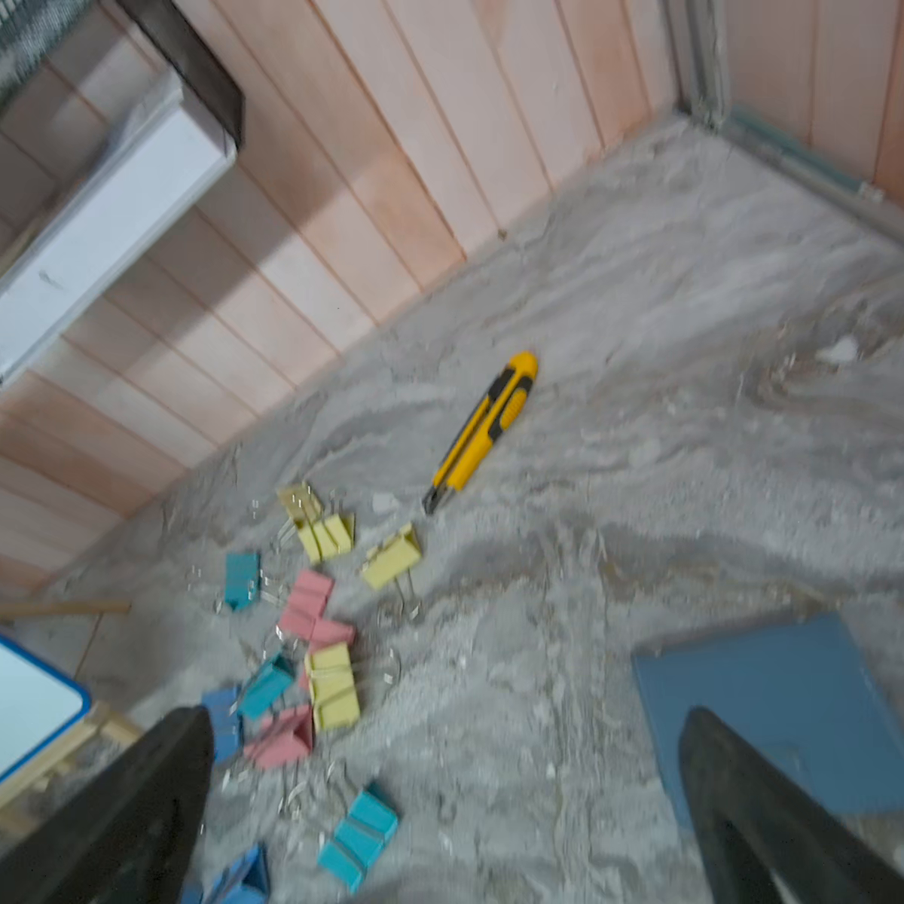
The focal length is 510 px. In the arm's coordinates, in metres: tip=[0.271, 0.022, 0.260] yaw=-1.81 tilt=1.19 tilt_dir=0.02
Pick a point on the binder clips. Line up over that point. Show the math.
Binder clips: at (334, 690)
Going straight down, the gripper lands at: (701, 813)
Error right in the image ≈ -0.233 m
Error up in the image ≈ 0.075 m
Image right, in the arm's axes = (cos(yaw), sin(yaw)) = (cos(-1.81), sin(-1.81)) = (-0.237, -0.972)
Image up, in the arm's axes = (-sin(yaw), cos(yaw)) = (0.972, -0.237)
Move = error right * image right + error up * image up = -0.233 * (-0.237, -0.972) + 0.075 * (0.972, -0.237) = (0.128, 0.209) m
Goal = tip + move = (0.271, 0.022) + (0.128, 0.209) = (0.399, 0.231) m
Length of the move = sqrt(0.128^2 + 0.209^2) = 0.245 m
Lined up to begin with (within 0.02 m)? 0.245 >= 0.02, so no
